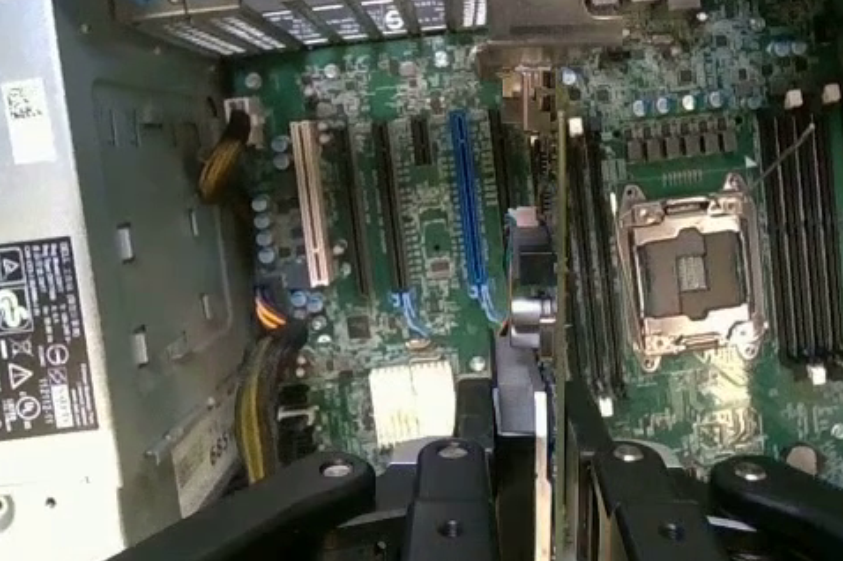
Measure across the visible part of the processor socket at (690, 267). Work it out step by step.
True size ≈ 8.2 cm
Edges: (683, 198), (699, 349)
Size in the image = √((699 − 683)² + (349 − 198)²) = 152 px
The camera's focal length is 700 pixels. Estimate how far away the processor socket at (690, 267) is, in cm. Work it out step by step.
Distance from the camera = focal length × true size ÷ size in the image = 700 × 8.2 ÷ 152 = 37.8 cm
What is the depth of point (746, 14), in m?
0.369
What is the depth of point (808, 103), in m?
0.367
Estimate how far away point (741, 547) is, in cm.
10.3
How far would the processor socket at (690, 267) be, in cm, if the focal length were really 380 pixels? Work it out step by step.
Distance from the camera = focal length × true size ÷ size in the image = 380 × 8.2 ÷ 152 = 20.5 cm
